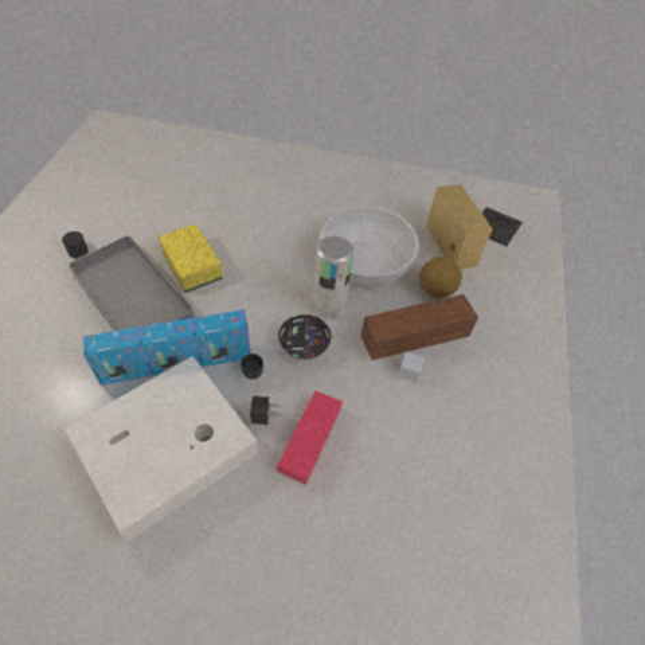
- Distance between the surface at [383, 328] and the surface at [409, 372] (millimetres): 73
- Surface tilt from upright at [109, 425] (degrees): 90
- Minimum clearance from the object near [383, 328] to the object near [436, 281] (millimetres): 19
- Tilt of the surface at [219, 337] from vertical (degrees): 1
